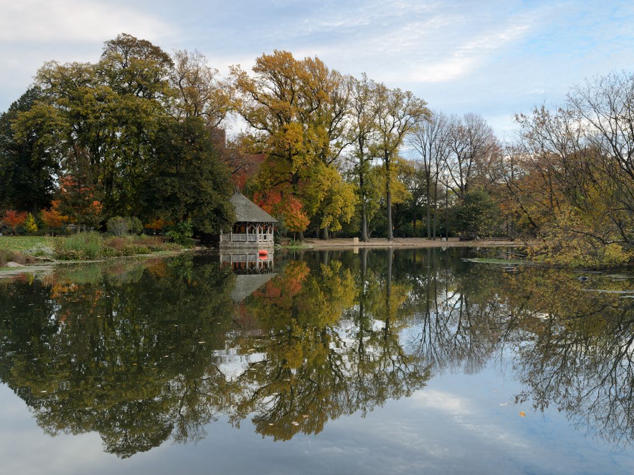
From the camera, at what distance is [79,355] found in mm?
6557

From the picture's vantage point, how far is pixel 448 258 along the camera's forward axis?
28.7 m

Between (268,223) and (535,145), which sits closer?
(535,145)

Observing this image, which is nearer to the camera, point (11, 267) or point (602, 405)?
point (602, 405)

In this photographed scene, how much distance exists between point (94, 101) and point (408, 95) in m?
29.3

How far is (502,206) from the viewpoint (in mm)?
25359

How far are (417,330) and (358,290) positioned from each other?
5190 millimetres

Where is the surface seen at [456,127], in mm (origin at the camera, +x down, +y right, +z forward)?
(-12783, 16201, 56097)

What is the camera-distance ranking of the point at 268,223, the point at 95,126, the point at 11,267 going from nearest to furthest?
the point at 11,267 < the point at 95,126 < the point at 268,223

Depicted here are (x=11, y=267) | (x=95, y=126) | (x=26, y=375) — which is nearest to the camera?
(x=26, y=375)

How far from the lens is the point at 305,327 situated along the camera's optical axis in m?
8.59

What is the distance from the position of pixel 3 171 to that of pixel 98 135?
8.24 m

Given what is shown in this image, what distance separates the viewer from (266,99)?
42.3 m

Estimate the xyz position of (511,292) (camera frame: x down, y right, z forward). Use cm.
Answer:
(148, 529, 1316)

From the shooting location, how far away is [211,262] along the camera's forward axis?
960 inches

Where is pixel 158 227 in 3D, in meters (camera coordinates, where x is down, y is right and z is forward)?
(-0.87, -14.30, 43.14)

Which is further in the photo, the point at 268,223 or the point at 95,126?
the point at 268,223

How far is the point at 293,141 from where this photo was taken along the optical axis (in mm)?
41032

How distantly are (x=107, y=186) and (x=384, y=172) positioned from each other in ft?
87.0

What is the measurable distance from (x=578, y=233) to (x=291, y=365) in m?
12.5

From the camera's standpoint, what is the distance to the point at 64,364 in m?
6.18

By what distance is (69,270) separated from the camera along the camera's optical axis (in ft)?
60.5

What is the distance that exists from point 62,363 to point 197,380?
201 centimetres
